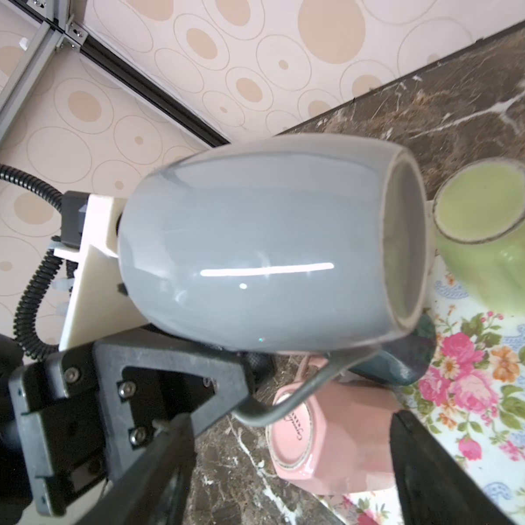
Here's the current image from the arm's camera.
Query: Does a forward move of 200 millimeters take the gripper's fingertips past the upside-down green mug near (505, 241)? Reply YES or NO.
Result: YES
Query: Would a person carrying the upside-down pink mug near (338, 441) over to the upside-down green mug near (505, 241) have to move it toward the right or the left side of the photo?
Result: right
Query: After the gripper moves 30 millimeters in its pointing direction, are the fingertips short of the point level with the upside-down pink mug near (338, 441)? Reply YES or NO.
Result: YES
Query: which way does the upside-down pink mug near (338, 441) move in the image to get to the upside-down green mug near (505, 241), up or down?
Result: up
